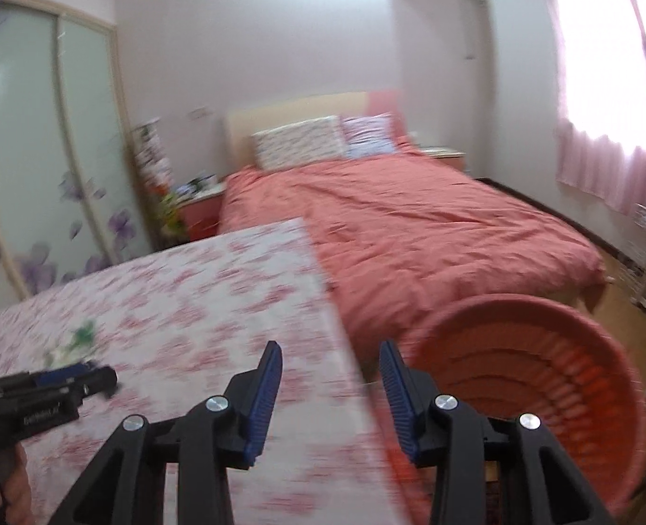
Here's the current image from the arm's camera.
- estimated 3D distance, the salmon cover located at column 404, row 217 to pixel column 358, row 100: 1.62 m
- range the red laundry basket located at column 545, row 373 to pixel column 161, row 337: 0.48 m
- lens-to-pixel column 193, row 226 distance: 2.12 m
- camera range to the red laundry basket located at column 545, row 373: 0.27 m
- the salmon cover located at column 404, row 217 camera depth: 1.13 m
- pixel column 284, row 508 distance to camera: 0.13 m
- which nearer pixel column 370, row 508 or pixel column 174, row 342: Pixel column 370, row 508
